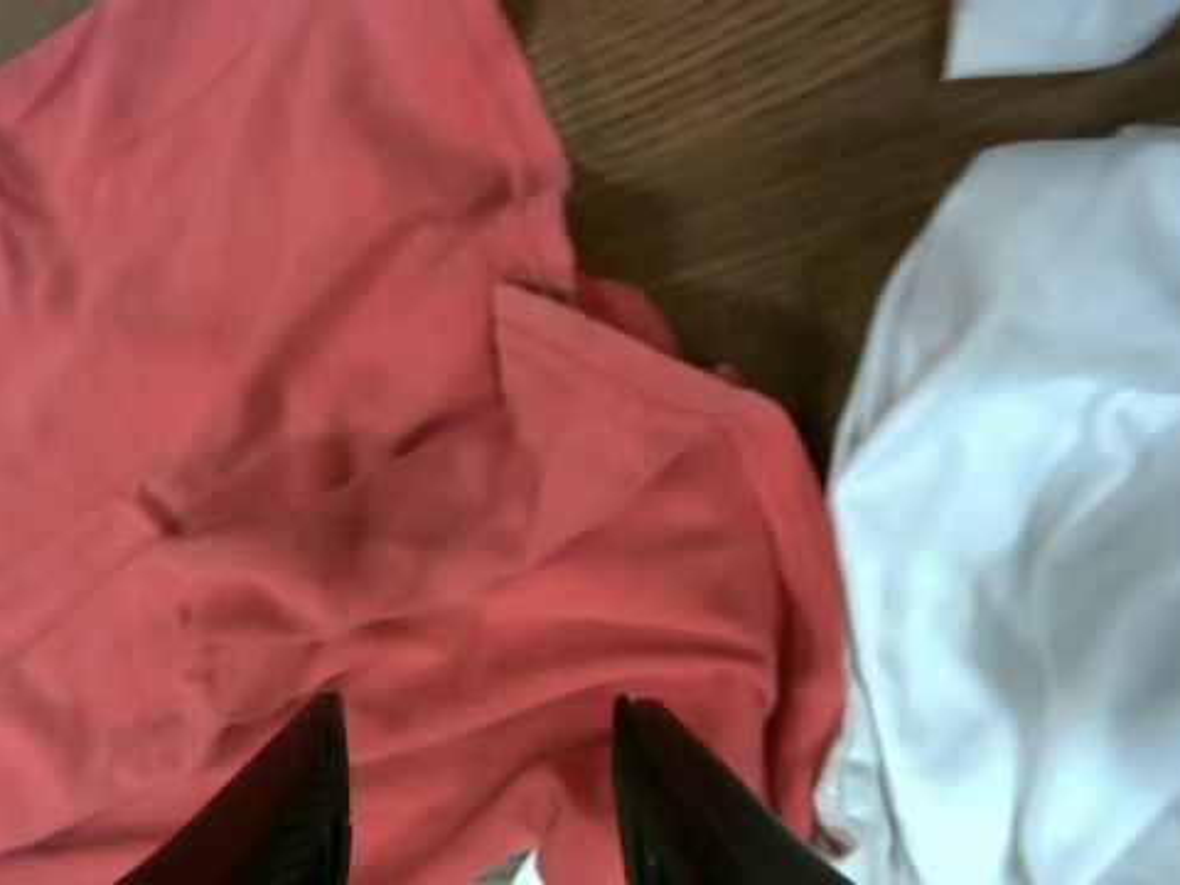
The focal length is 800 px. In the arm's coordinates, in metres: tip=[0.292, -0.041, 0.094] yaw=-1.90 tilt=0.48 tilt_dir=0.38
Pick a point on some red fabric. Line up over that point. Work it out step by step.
Red fabric: pixel (188, 451)
Going straight down, the gripper lands at: (630, 570)
Error right in the picture ≈ -0.137 m
Error up in the picture ≈ 0.022 m
Picture right, in the arm's axes = (cos(yaw), sin(yaw)) = (cos(-1.90), sin(-1.90)) = (-0.323, -0.946)
Picture up, in the arm's axes = (-sin(yaw), cos(yaw)) = (0.946, -0.323)
Move = error right * picture right + error up * picture up = -0.137 * (-0.323, -0.946) + 0.022 * (0.946, -0.323) = (0.065, 0.122) m
New position = tip + move = (0.292, -0.041) + (0.065, 0.122) = (0.357, 0.081) m
Distance to move = sqrt(0.065^2 + 0.122^2) = 0.138 m
Lined up before the move (within 0.02 m)? 0.138 >= 0.02, so no
